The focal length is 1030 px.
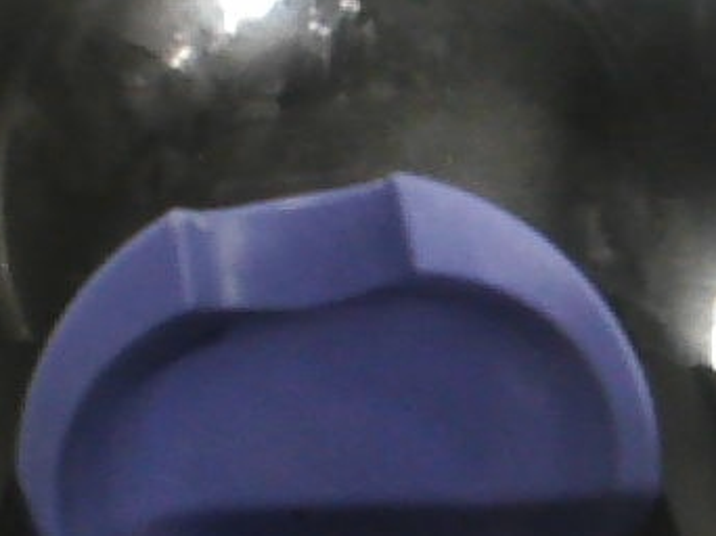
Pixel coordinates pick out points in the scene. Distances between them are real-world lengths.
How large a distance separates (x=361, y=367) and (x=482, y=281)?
1.2 centimetres

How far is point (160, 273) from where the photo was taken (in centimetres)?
8.4

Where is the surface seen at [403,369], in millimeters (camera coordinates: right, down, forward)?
(4, 8, 86)

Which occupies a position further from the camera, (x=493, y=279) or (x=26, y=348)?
(x=26, y=348)

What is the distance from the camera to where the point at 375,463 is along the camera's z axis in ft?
0.29

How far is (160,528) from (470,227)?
36 mm

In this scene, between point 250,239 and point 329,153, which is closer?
point 250,239

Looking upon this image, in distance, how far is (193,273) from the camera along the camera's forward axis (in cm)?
8.3

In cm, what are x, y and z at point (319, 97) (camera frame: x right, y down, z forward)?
(-0.5, -2.4, 14.3)

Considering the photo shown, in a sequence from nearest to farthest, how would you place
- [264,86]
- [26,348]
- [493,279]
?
1. [493,279]
2. [26,348]
3. [264,86]

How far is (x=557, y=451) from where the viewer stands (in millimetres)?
89

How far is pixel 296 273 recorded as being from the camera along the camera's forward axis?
84 mm

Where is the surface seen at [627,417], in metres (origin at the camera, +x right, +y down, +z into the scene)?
(0.022, 0.012, 0.088)

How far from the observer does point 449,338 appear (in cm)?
8.5

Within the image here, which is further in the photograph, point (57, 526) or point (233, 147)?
point (233, 147)

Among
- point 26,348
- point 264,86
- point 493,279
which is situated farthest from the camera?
point 264,86

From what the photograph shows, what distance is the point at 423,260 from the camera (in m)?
0.08

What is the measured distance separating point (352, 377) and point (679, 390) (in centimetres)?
4.2

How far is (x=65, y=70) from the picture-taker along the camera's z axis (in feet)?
0.46

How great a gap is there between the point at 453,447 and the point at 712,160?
3.11 inches

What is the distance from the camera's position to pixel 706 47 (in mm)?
144

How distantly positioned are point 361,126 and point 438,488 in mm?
67
